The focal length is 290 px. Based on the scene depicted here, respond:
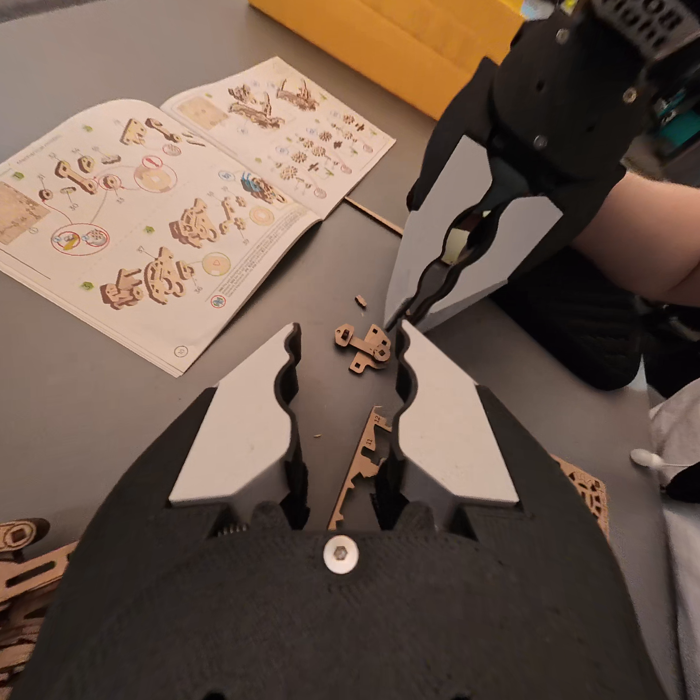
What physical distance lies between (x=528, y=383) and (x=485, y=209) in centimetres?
13.5

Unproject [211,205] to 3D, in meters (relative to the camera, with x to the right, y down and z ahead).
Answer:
(-0.085, -0.088, 0.179)

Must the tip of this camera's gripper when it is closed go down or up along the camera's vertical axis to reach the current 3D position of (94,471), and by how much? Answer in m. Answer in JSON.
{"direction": "down", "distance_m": 0.065}

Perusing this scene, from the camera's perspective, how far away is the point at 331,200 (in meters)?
0.23

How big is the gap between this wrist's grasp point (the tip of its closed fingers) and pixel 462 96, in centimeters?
12.0

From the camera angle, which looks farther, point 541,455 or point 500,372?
point 500,372

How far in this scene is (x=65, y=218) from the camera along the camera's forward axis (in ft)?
0.51

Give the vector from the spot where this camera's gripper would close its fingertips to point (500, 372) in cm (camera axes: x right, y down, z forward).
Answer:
(11.5, 3.1, 7.0)

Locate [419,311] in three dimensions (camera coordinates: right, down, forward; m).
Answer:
(0.038, -0.022, 0.163)

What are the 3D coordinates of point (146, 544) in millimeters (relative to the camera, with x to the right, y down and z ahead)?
(-38, 37, 55)

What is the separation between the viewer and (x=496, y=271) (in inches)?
6.07

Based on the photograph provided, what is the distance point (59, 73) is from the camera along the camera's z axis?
0.20 meters

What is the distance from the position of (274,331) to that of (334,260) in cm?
7.3

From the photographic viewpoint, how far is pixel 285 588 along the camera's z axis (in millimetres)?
46

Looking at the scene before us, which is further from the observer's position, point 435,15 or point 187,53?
point 435,15

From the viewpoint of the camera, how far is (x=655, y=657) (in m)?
0.17

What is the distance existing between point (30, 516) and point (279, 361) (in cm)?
11.4

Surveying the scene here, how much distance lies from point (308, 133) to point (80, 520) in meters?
0.30

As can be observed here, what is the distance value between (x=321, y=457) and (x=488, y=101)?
0.19m

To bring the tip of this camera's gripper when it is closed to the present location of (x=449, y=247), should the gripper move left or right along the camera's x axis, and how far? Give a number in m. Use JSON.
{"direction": "right", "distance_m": 0.088}

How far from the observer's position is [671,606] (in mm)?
189

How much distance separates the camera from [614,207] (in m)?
0.26

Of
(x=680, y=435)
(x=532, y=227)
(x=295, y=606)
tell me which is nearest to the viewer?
(x=295, y=606)

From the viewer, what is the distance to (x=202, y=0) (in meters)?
0.29

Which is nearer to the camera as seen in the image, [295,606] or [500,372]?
[295,606]

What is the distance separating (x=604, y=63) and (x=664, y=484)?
0.950 feet

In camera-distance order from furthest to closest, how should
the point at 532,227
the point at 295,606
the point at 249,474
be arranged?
the point at 532,227
the point at 249,474
the point at 295,606
